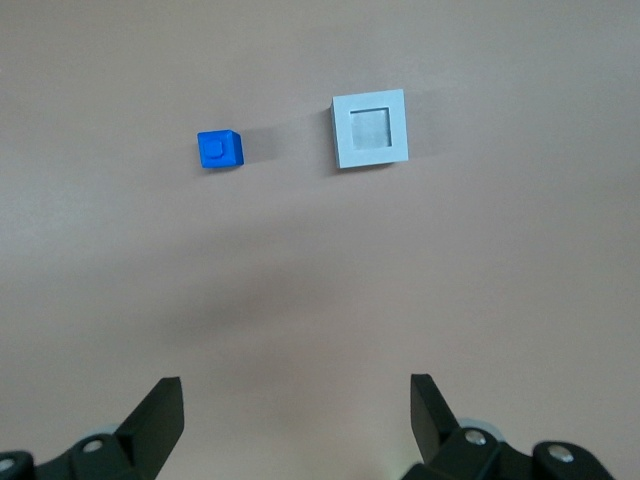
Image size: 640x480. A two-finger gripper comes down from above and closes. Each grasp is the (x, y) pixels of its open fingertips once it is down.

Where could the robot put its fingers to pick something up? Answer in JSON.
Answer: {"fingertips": [[196, 152], [245, 148]]}

